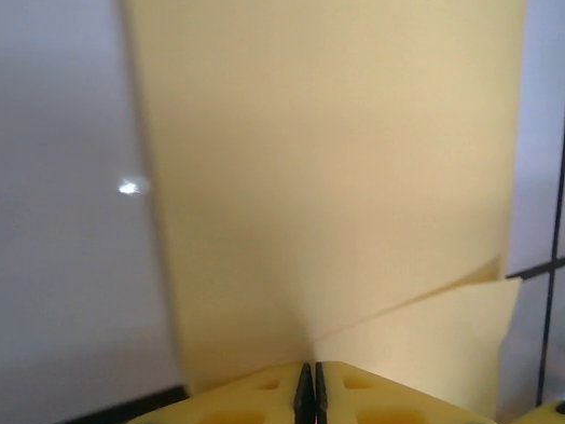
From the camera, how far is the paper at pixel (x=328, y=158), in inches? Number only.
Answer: 3.4
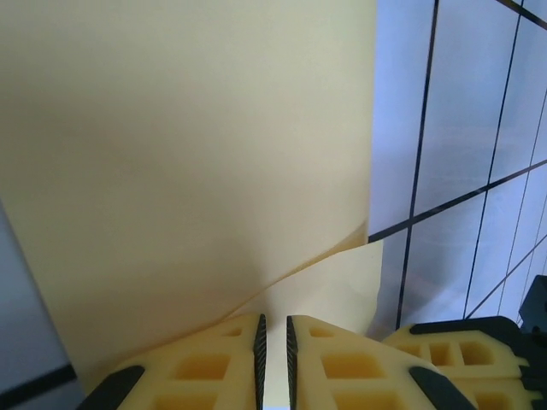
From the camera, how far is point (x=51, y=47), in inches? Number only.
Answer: 2.1
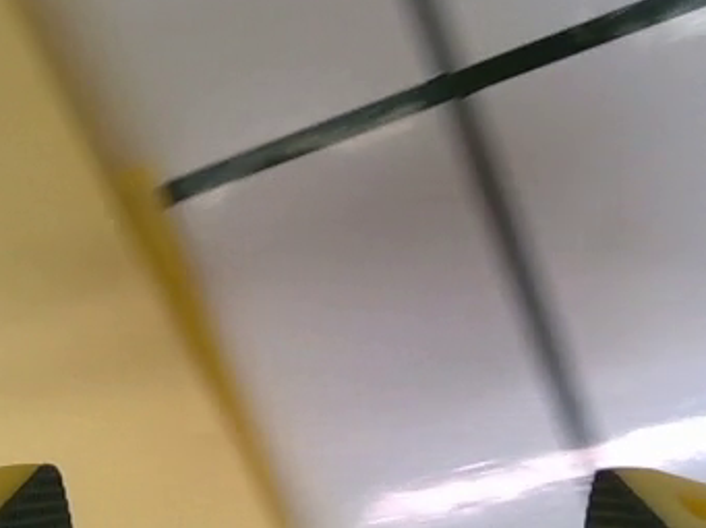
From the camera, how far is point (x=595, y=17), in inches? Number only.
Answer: 4.6
